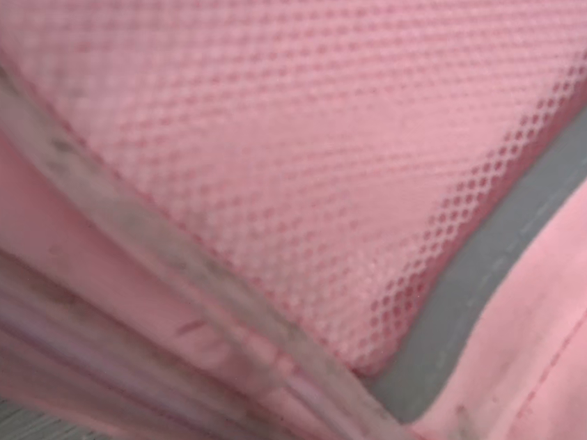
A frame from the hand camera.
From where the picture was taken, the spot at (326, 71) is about 0.066 m away.
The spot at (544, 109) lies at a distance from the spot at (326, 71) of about 0.037 m.
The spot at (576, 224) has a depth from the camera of 0.075 m.
